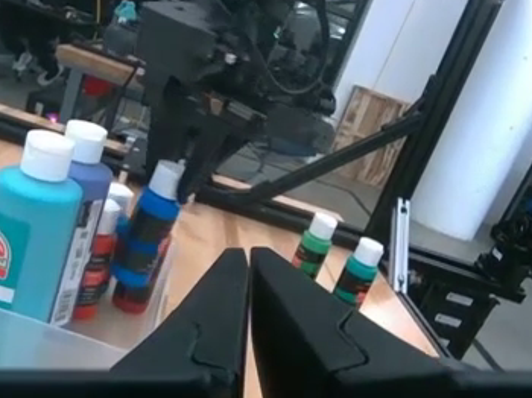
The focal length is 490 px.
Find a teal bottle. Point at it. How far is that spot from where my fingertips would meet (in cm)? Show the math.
Where the fingertips would meet: at (255, 268), depth ≈ 11.0 cm
Teal bottle: at (35, 202), depth ≈ 27.4 cm
Forward = object depth − fingertip depth = 27.4 − 11.0 = 16.4 cm
Right of the fingertips ≈ -10.7 cm
Down from the fingertips ≈ -0.8 cm
Total distance = √(forward² + right² + down²) = √(16.4² + (-10.7)² + (-0.8)²) = 19.6 cm
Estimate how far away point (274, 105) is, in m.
0.316
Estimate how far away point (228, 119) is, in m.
0.332
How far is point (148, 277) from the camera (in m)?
0.414
